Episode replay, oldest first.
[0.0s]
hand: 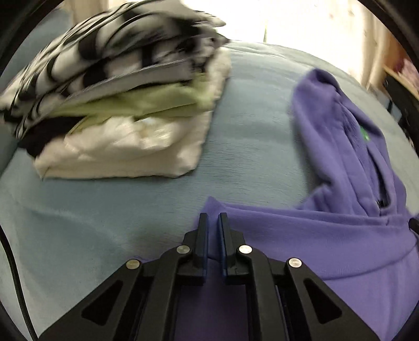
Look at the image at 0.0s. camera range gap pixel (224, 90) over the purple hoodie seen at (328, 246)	15.5cm.
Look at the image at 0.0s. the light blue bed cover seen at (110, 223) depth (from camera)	11.7cm.
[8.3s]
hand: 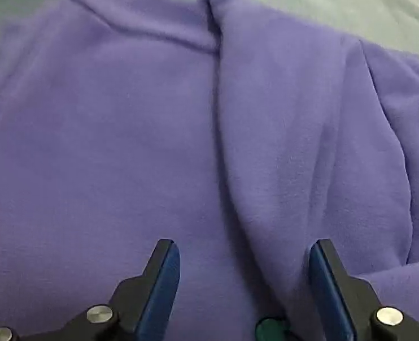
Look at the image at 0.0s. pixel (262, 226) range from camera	11.1cm.
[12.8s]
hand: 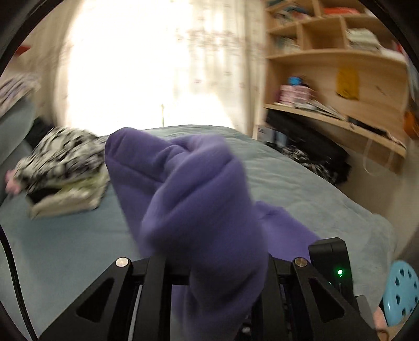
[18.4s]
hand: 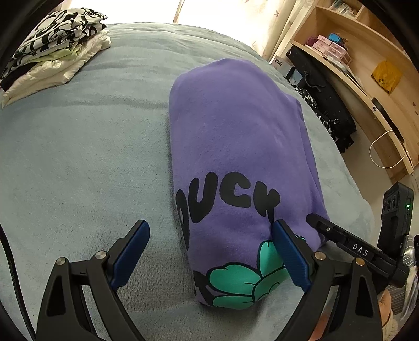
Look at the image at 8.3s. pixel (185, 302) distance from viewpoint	14.4cm.
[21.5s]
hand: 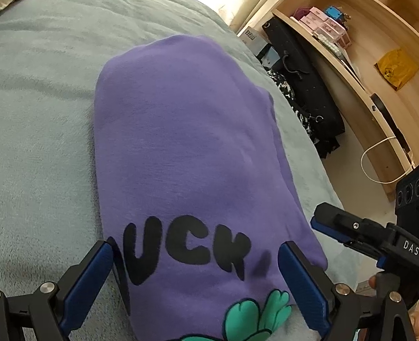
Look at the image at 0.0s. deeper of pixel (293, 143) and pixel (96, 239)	Pixel (293, 143).
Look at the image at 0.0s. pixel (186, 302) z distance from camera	8.7cm.
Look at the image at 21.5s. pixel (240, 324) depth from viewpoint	9.3cm.
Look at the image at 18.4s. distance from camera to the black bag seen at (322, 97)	70.8cm.
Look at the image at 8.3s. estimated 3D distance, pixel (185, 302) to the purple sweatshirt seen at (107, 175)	7.1cm.
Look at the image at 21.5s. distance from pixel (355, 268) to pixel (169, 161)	46.9cm.
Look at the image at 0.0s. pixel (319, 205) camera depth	11.9cm.
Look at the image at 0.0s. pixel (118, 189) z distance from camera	13.7cm.
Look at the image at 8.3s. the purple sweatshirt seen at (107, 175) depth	16.5cm.
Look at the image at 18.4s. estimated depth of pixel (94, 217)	11.2cm.
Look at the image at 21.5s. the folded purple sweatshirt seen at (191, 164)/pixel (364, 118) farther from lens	Pixel (364, 118).
